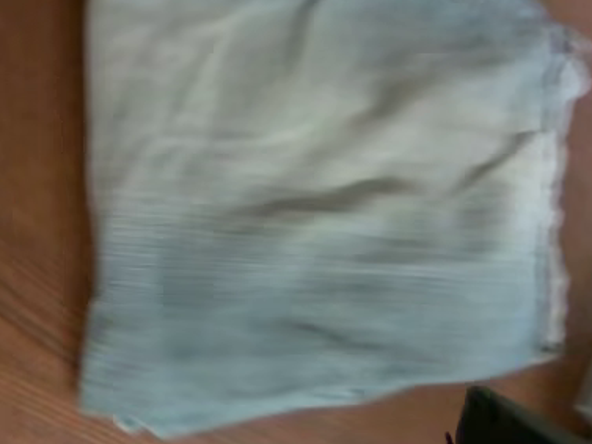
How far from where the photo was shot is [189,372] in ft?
0.72

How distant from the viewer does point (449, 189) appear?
30.9 centimetres

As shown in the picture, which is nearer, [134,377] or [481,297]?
[134,377]

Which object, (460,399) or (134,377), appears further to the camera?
(460,399)

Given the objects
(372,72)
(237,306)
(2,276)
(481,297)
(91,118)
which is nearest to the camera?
(2,276)

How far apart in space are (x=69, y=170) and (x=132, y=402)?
101 millimetres

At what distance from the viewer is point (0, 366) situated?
0.18 metres

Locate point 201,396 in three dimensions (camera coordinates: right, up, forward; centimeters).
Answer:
(-4.3, -7.8, 22.3)

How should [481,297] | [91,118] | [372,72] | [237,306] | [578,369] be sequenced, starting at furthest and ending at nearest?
[578,369] > [481,297] > [372,72] > [237,306] > [91,118]

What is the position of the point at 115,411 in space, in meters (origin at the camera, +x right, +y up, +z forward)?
(-0.076, -0.080, 0.202)

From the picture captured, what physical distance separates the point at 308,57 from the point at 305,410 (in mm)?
175

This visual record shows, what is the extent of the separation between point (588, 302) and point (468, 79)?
178 millimetres

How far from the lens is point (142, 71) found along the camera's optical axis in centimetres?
21.7

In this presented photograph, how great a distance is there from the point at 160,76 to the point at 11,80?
0.204 feet

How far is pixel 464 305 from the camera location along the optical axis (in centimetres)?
30.9

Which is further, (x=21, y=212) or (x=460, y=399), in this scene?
(x=460, y=399)

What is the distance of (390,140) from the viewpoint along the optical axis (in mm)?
286

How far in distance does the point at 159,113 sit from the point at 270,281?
0.09 meters

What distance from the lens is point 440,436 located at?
29.8 cm

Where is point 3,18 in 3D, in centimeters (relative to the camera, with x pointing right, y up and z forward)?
(-11.6, 8.2, 18.9)

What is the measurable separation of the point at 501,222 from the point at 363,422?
14.8 cm

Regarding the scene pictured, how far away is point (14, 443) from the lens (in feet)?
0.59

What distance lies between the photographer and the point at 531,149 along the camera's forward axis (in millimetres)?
346
